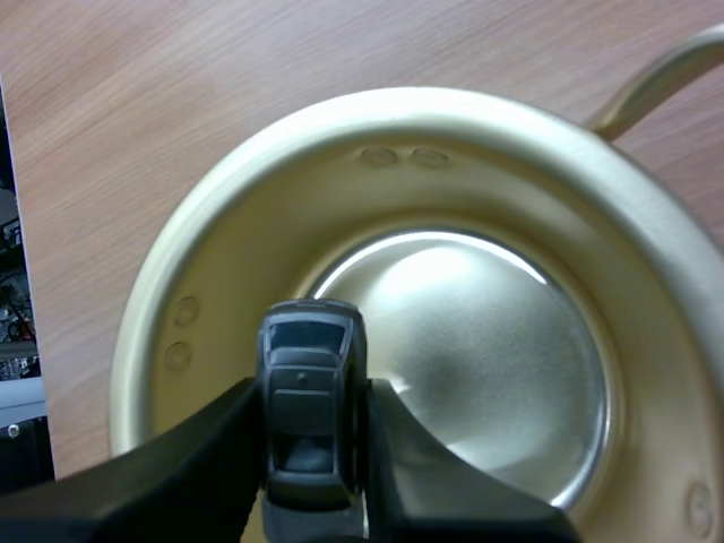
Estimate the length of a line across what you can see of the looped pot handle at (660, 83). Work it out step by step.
Actual size ≈ 1.1 cm
Edge pixels: (649, 67), (669, 95)
Size in the image = √((669 - 649)² + (95 - 67)²) = 34 px
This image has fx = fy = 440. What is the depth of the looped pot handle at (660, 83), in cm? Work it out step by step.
Depth = focal length · actual size / size in the image = 440 · 1.1 / 34 = 14.2 cm
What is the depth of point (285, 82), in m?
0.201
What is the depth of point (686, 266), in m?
0.084
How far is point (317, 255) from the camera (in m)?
0.173
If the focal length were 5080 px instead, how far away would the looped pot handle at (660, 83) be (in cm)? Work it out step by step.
Depth = focal length · actual size / size in the image = 5080 · 1.1 / 34 = 164.4 cm
